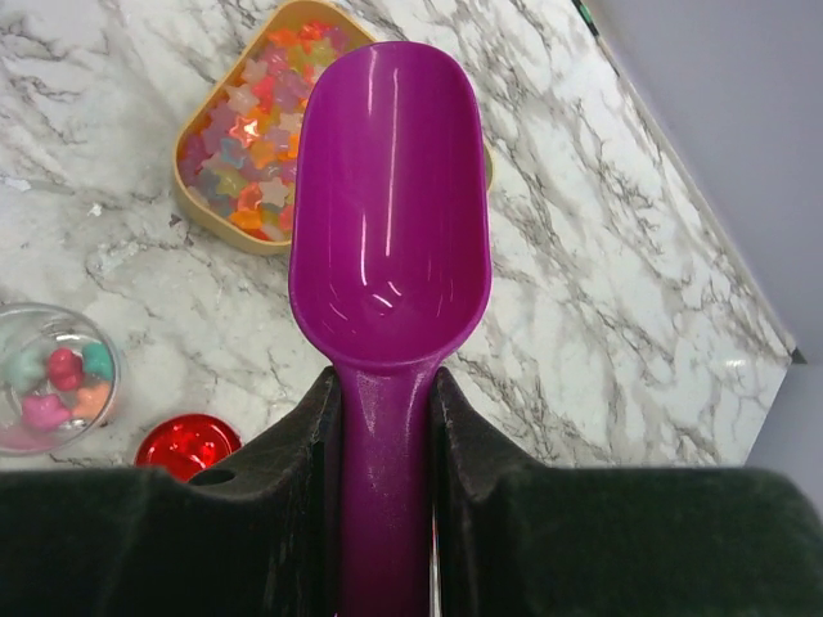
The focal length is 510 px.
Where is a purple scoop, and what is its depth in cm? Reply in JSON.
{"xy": [391, 193], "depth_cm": 16.7}
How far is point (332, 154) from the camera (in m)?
0.17
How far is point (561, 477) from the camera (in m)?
0.04
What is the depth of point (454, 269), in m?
0.15
